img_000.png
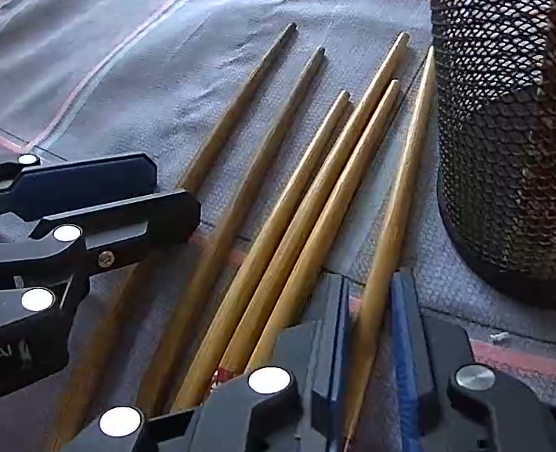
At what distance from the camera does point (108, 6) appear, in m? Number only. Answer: 0.287
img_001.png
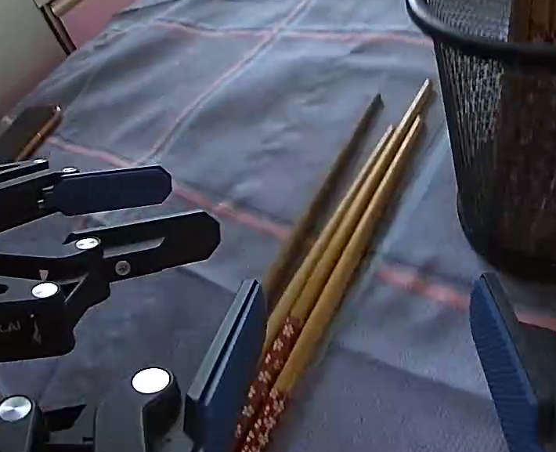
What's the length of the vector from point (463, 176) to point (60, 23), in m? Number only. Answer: 0.713
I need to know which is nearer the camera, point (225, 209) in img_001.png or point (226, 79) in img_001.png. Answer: point (225, 209) in img_001.png
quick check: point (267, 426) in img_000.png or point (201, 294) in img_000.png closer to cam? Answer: point (267, 426) in img_000.png
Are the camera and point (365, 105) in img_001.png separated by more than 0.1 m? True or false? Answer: true
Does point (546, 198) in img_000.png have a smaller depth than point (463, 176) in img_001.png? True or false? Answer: true
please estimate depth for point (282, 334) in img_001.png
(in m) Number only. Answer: 0.174
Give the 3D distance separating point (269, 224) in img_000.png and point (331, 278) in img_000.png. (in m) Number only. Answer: 0.027
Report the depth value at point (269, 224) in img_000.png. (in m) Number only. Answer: 0.147
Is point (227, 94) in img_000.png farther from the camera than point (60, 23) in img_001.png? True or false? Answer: false
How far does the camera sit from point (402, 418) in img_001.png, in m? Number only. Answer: 0.141
